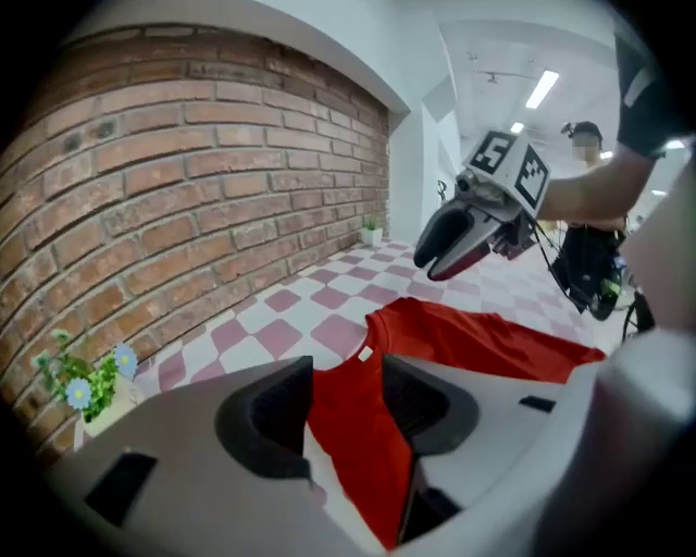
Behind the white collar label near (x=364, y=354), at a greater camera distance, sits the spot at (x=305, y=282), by 22 centimetres.
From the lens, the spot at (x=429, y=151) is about 73 centimetres away.
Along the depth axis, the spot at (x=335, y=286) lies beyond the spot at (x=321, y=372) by 22 centimetres.
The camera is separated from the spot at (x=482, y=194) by 14 centimetres.
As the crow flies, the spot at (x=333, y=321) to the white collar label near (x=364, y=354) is 10 centimetres.
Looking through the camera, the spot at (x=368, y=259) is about 55 centimetres away.
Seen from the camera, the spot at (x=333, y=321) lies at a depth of 30 centimetres.
